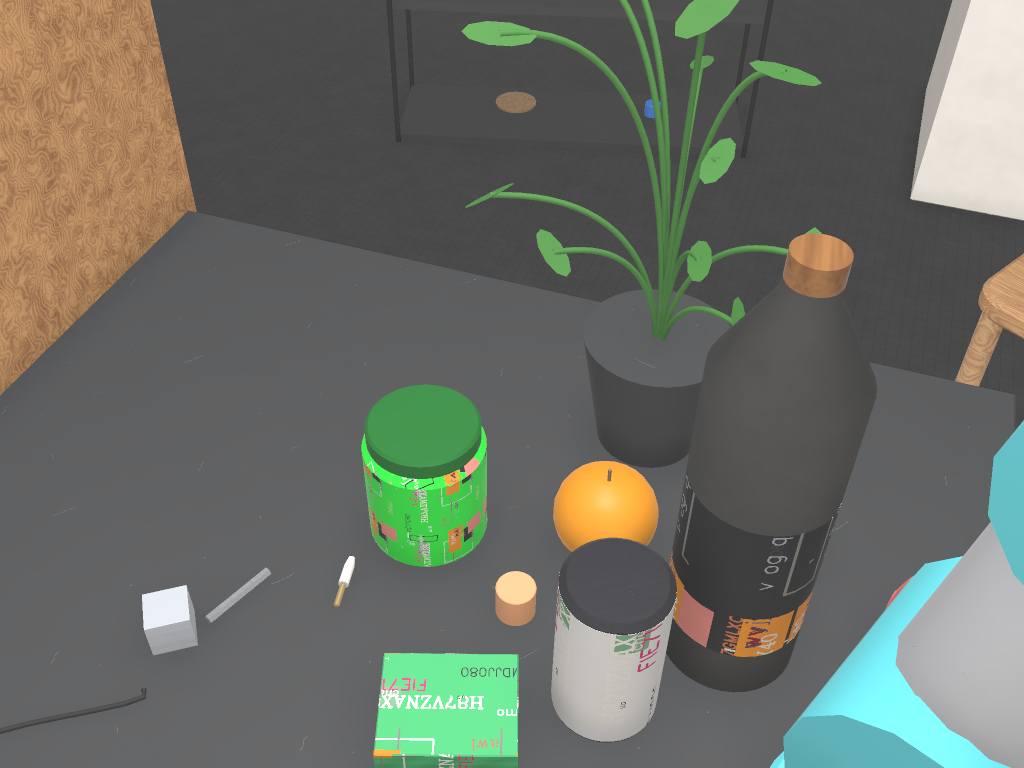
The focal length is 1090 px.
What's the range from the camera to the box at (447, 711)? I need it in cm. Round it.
about 65 cm
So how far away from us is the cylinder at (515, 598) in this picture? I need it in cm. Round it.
about 71 cm
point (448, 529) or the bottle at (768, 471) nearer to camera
the bottle at (768, 471)
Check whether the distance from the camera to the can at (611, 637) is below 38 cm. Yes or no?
no
